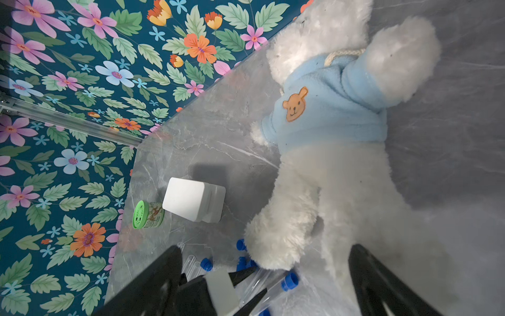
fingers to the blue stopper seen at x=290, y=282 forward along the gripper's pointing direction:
7.1 cm
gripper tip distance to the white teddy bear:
11.0 cm
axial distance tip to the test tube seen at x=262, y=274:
9.8 cm
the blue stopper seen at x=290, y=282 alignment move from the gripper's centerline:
right 3.6 cm; down 14.9 cm
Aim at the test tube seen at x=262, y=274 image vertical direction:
down
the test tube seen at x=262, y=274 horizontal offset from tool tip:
right 0.1 cm
